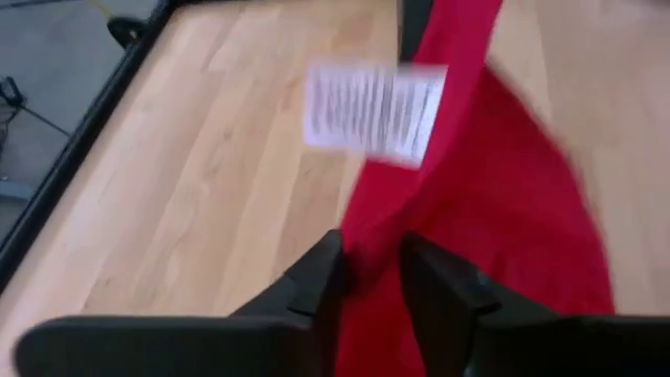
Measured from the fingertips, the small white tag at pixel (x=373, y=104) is 1.9 inches away.
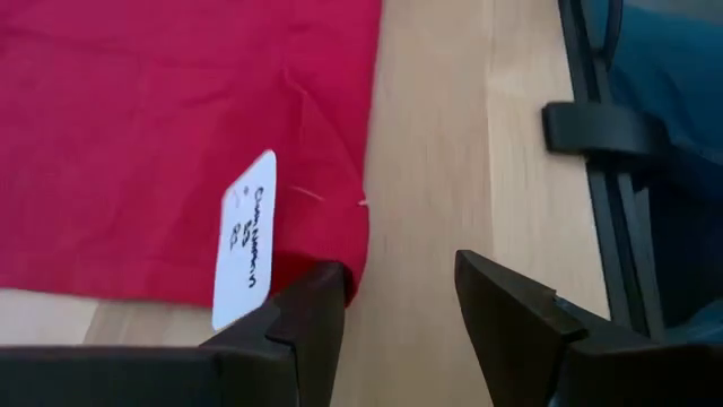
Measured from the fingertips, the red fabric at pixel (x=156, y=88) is 5.6 inches away.
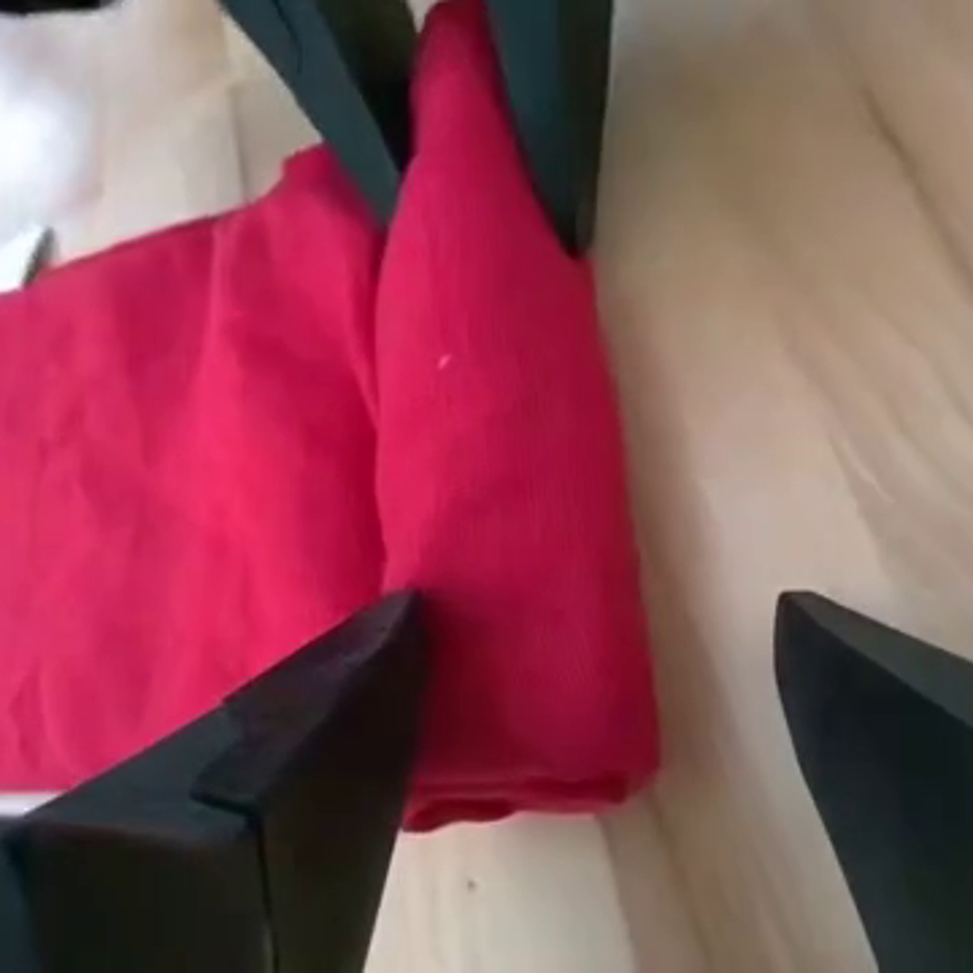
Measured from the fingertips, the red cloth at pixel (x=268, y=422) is 3.5 inches away.
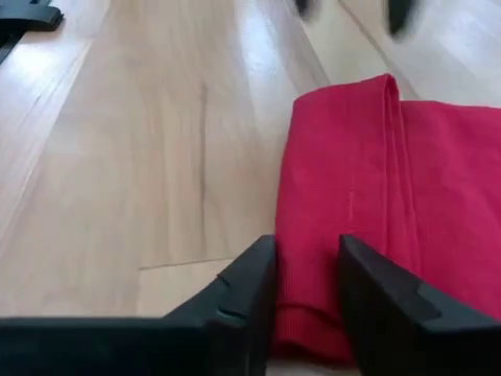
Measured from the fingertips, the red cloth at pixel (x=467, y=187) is 2.6 inches away.
